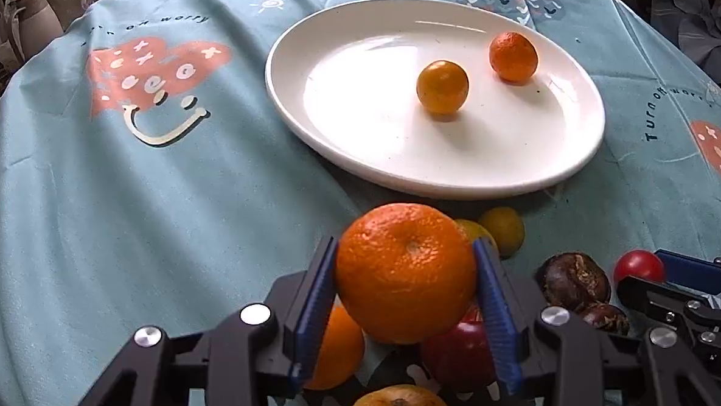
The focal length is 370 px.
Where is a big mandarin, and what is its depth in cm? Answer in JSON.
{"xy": [405, 261], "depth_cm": 10.1}
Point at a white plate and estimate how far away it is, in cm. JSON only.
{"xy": [341, 77], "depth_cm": 29.1}
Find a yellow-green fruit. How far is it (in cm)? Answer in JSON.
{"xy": [503, 223], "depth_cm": 18.7}
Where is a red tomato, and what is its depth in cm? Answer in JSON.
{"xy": [642, 263], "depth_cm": 16.9}
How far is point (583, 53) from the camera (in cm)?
37.1
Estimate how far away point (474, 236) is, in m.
0.166
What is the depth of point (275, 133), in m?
0.233
